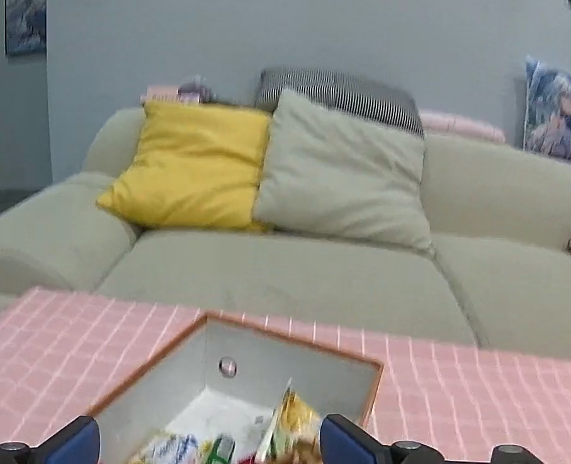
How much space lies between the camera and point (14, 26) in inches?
88.58

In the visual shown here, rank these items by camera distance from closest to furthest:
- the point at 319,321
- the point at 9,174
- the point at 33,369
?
the point at 33,369 < the point at 319,321 < the point at 9,174

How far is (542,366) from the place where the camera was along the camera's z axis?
2.284 feet

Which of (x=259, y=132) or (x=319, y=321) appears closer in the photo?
(x=319, y=321)

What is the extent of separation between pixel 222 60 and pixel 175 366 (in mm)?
1238

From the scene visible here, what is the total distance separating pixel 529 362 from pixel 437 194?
2.395 ft

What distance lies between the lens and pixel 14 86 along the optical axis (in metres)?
2.42

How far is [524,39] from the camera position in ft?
4.67

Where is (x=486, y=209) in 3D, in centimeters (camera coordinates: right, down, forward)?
(62.9, -9.0, 137.5)

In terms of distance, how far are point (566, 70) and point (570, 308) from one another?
39.67 inches

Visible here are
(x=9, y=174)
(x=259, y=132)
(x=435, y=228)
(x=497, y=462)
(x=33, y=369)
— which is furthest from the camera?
(x=9, y=174)

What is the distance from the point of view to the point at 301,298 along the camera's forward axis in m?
0.84

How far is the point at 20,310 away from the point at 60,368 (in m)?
0.20

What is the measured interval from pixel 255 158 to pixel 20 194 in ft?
7.00

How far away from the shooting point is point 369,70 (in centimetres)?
149.4

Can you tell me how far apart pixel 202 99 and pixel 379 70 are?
590 mm

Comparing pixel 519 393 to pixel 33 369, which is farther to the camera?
pixel 519 393

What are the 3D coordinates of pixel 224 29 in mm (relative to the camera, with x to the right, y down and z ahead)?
(-176, -680, 1455)

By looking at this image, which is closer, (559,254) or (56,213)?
(56,213)

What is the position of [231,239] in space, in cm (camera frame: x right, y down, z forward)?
(-12.0, 1.7, 105.5)

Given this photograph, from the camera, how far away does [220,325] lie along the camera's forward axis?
1.741ft

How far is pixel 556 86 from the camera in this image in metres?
1.39

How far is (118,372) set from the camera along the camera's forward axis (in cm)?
57.6
